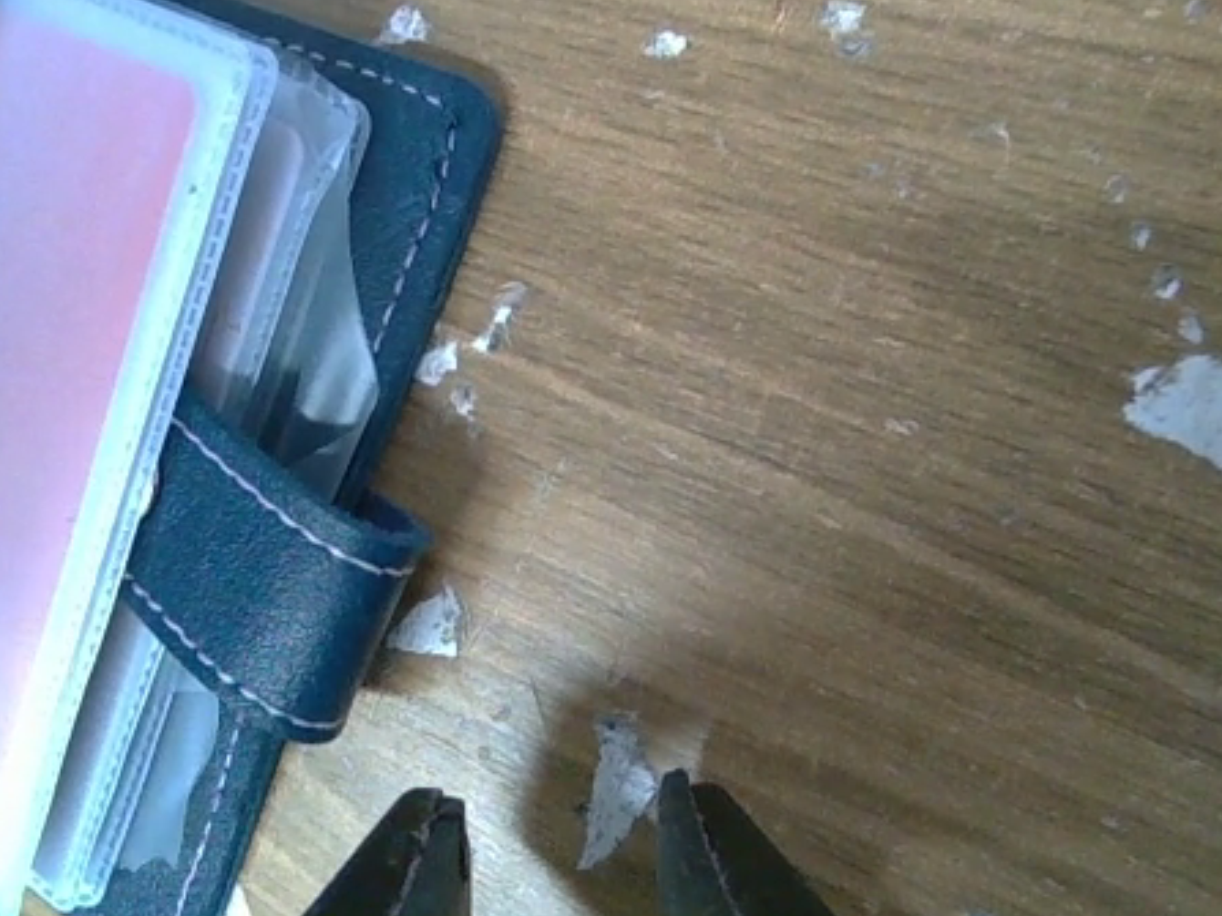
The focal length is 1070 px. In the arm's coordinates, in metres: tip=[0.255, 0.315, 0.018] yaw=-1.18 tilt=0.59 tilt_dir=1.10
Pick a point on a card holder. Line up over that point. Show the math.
Card holder: at (266, 586)
Where the gripper would land: (590, 826)
Offset right in the image: about -0.024 m
Offset up in the image: about 0.024 m
Image right, in the arm's axes = (cos(yaw), sin(yaw)) = (cos(-1.18), sin(-1.18)) = (0.381, -0.925)
Image up, in the arm's axes = (-sin(yaw), cos(yaw)) = (0.925, 0.381)
Move = offset right * image right + offset up * image up = -0.024 * (0.381, -0.925) + 0.024 * (0.925, 0.381) = (0.013, 0.031) m
New position = tip + move = (0.255, 0.315) + (0.013, 0.031) = (0.268, 0.346) m
Length of the move = sqrt(0.013^2 + 0.031^2) = 0.034 m
Lined up already (within 0.02 m)? 0.034 >= 0.02, so no
